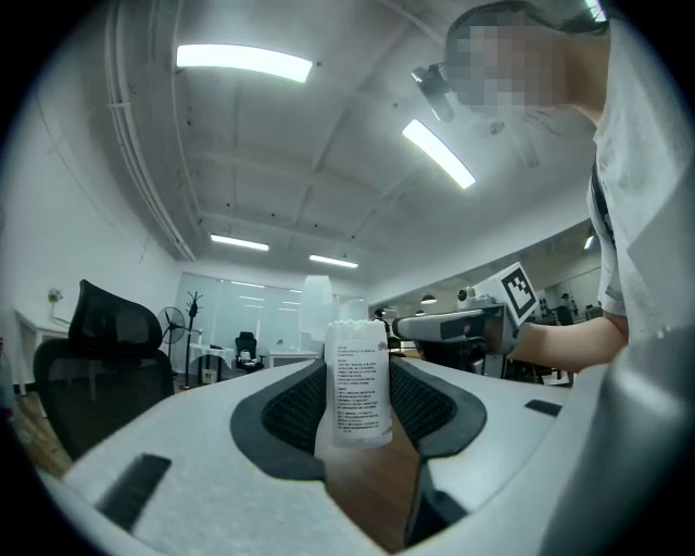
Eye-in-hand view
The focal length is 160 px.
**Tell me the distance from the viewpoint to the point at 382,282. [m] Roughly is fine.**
4.88

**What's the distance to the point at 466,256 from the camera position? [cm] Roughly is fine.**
275

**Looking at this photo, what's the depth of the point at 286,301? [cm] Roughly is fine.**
408

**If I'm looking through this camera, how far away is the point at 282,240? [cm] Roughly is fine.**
417

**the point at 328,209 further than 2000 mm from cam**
yep

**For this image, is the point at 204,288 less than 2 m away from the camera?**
nope

